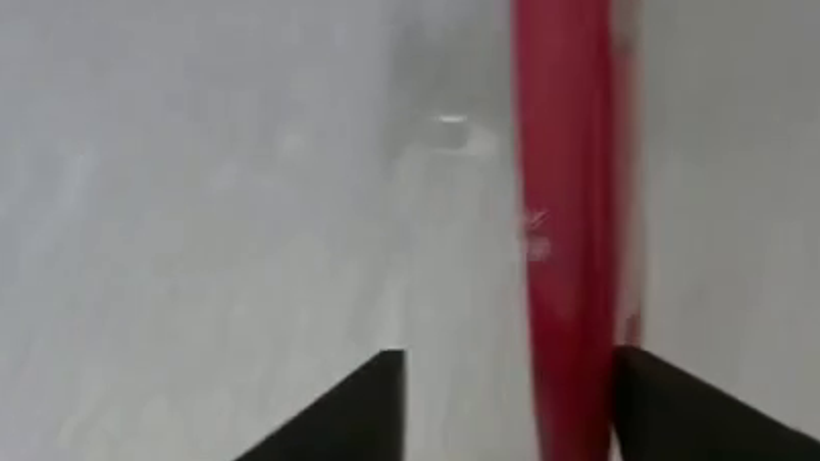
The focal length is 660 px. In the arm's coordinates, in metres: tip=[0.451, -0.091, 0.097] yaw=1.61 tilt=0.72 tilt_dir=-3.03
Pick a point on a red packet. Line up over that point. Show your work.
Red packet: at (578, 243)
Where the gripper would land: (506, 447)
Error right in the picture ≈ 0.012 m
Error up in the picture ≈ 0.020 m
Picture right, in the arm's axes = (cos(yaw), sin(yaw)) = (cos(1.61), sin(1.61)) = (-0.039, 0.999)
Picture up, in the arm's axes = (-sin(yaw), cos(yaw)) = (-0.999, -0.039)
Move = error right × picture right + error up × picture up = 0.012 × (-0.039, 0.999) + 0.020 × (-0.999, -0.039) = (-0.020, 0.011) m
Target = tip + move = (0.451, -0.091) + (-0.020, 0.011) = (0.431, -0.080) m
Distance to move = √((-0.020)² + 0.011²) = 0.023 m
Lined up before moving (within 0.02 m)? 0.023 ≥ 0.02, so no
